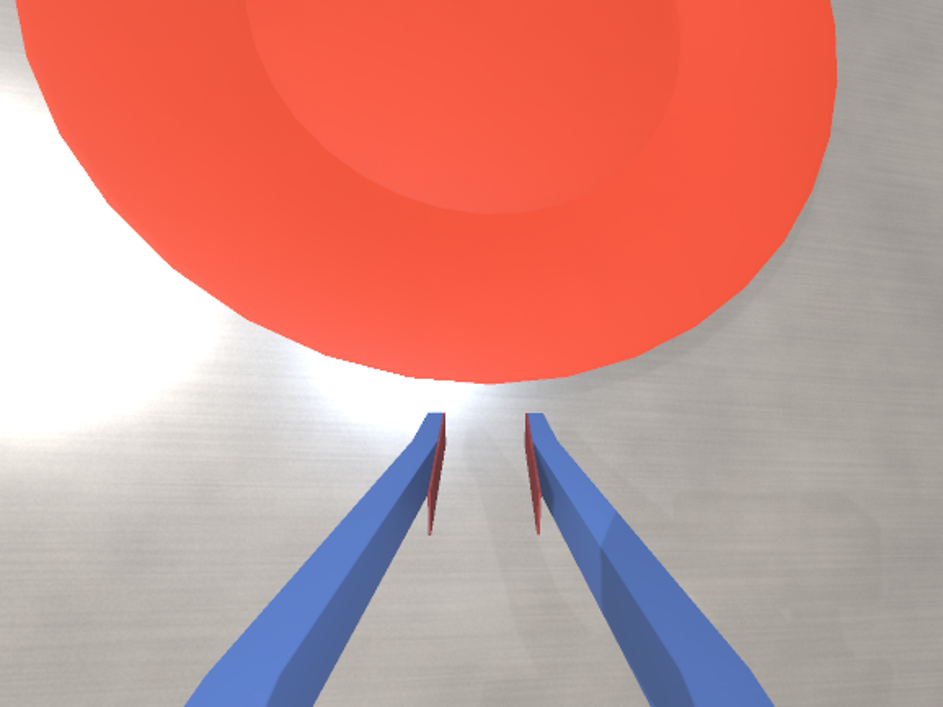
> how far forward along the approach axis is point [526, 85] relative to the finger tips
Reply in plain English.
Counting only the direction the gripper points, point [526, 85] is ahead of the jaw tips by 2.5 in.
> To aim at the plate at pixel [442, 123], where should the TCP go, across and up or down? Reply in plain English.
The horizontal and vertical correction to target the plate at pixel [442, 123] is 0.5 in to the left and 3.4 in up.
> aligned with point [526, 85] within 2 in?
No.
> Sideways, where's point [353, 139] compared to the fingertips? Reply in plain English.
With respect to the gripper tips, the lateral displacement of point [353, 139] is 1.7 in to the left.
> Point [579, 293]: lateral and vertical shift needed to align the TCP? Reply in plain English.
To point right at point [579, 293], I need to shift 1.2 in to the right and 1.3 in up.
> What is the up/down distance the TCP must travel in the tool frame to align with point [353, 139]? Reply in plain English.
On the wrist cam picture, point [353, 139] is away from where the fingers aim, vertically, by 3.2 in up.
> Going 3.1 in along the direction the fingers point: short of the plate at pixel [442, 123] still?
No.
